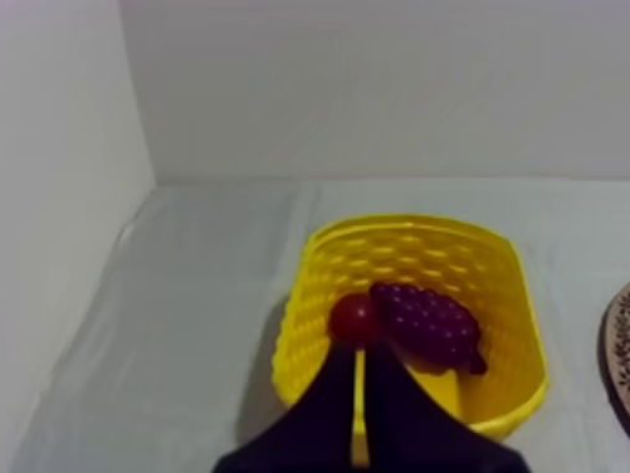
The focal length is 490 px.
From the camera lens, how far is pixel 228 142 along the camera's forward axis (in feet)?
2.439

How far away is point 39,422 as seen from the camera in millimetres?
427

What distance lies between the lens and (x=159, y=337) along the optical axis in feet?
1.685

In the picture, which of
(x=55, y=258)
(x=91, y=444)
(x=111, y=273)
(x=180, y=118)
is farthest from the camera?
(x=180, y=118)

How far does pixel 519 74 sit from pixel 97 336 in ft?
2.155

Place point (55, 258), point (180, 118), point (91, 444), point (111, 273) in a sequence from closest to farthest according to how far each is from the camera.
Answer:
point (91, 444)
point (55, 258)
point (111, 273)
point (180, 118)

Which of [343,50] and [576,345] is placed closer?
[576,345]

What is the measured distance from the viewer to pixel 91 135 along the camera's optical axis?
0.584 metres

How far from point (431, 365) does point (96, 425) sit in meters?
0.335

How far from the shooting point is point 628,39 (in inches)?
22.07

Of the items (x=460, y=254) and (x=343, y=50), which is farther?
(x=343, y=50)

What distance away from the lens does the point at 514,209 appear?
25.37 inches

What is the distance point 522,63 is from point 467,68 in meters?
0.082

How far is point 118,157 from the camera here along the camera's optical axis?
2.175 ft

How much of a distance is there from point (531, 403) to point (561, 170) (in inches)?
20.74

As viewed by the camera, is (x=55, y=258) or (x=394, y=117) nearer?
(x=55, y=258)

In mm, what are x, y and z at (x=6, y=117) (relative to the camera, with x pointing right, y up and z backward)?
(-316, 120, -414)

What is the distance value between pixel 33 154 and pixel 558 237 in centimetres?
65.0

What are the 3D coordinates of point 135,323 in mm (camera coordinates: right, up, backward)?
(-211, -101, -536)

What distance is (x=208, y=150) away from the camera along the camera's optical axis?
75.4cm

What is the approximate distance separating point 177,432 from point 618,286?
0.516 meters

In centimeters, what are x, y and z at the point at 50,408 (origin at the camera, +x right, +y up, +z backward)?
(-28.5, -18.1, -44.1)

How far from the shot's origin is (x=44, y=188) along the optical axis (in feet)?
1.607
